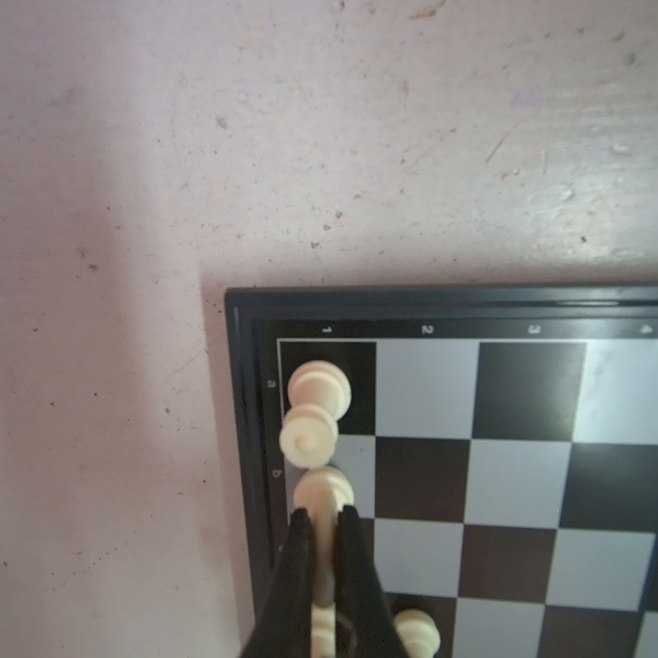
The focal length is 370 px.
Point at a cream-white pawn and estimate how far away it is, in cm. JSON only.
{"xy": [319, 387], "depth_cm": 9.6}
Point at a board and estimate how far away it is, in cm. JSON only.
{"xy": [590, 444], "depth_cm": 10.3}
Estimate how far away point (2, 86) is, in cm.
11.4
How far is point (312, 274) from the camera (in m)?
0.119
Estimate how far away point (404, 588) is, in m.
0.122
